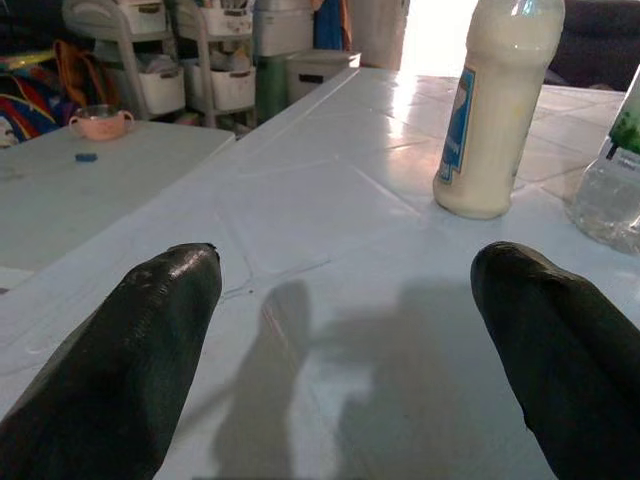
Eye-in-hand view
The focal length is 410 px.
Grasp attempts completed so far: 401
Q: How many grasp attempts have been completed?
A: 401 grasp attempts
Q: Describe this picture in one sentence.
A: Two dark gripper fingers reach over a pale, shiny surface where a bottle of creamy white liquid and a clear bottle stand, with a lower table and white storage bins in the background.
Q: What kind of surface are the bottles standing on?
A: A pale, shiny tabletop
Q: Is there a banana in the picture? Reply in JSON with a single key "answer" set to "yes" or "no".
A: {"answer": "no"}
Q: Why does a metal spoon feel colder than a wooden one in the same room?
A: Metal conducts heat away from your hand faster than wood does.
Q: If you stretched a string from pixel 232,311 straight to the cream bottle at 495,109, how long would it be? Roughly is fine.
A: About 173 mm.
